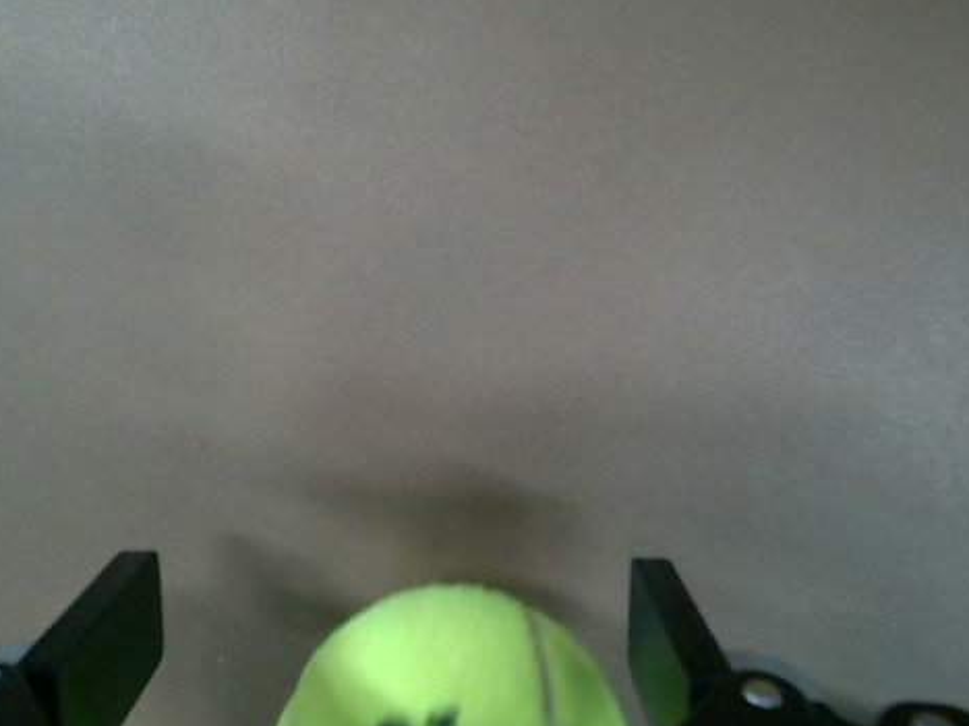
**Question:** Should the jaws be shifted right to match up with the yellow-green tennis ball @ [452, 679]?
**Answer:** Yep.

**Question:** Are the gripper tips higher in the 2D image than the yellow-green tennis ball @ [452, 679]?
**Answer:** Yep.

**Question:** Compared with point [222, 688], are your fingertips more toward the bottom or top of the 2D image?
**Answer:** Top.

